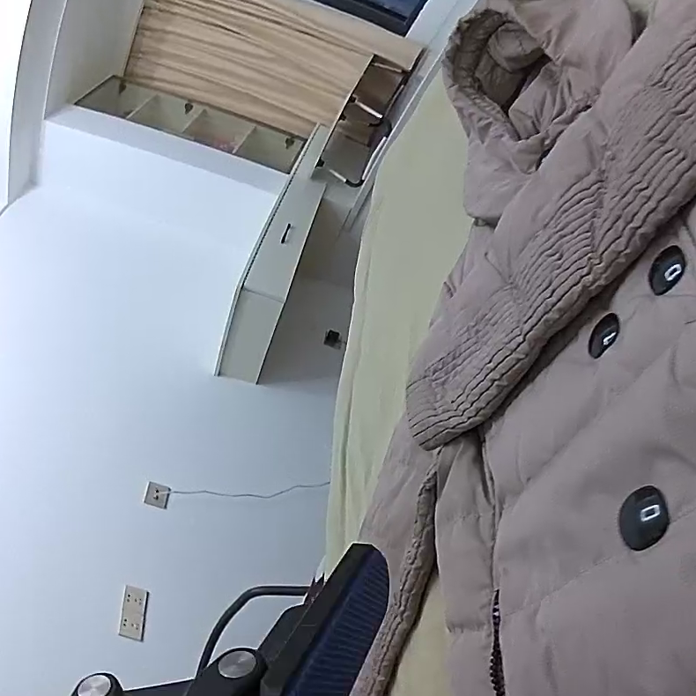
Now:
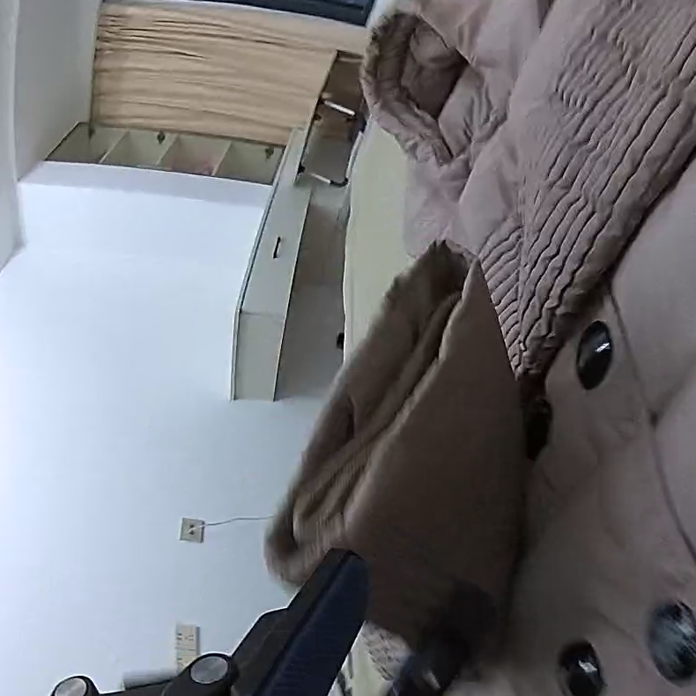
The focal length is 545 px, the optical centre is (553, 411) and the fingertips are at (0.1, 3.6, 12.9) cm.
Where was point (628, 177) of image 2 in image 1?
out of view
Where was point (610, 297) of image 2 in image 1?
[684, 226]
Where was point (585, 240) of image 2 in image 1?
[674, 177]
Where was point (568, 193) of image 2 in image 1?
[664, 145]
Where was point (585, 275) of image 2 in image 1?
[668, 204]
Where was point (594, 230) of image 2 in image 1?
[682, 170]
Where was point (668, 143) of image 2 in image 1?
out of view
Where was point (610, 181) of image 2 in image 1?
out of view
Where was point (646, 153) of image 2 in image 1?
out of view
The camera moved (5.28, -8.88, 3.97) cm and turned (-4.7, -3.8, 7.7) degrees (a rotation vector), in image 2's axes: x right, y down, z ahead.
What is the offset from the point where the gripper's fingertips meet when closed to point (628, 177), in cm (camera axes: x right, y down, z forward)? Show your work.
Match in image 1: out of view, so can't triangulate
Estimated depth ≈ 20.8 cm
Right of the camera ≈ 3.1 cm
Down from the camera ≈ -9.6 cm
From the fingertips = (right, down, depth) - fingertips = (3.1, -9.6, 20.8) - (0.1, 3.6, 12.9) = (3.0, -13.2, 7.9) cm
Between the fingers? no
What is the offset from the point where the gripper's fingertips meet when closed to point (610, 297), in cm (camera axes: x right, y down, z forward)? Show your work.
Match in image 1: (684, 226)
Lens distortion: too large to triangulate
Estimated depth ≈ 22.4 cm
Right of the camera = (x - centre x) * depth / focal length = (610 - 553) * 22.4 / 545 = 2.3 cm
Down from the camera = (y - centre y) * depth / focal length = (297 - 411) * 22.4 / 545 = -4.7 cm
From the fingertips = (right, down, depth) - fingertips = (2.3, -4.7, 22.4) - (0.1, 3.6, 12.9) = (2.2, -8.3, 9.5) cm
Between the fingers? no
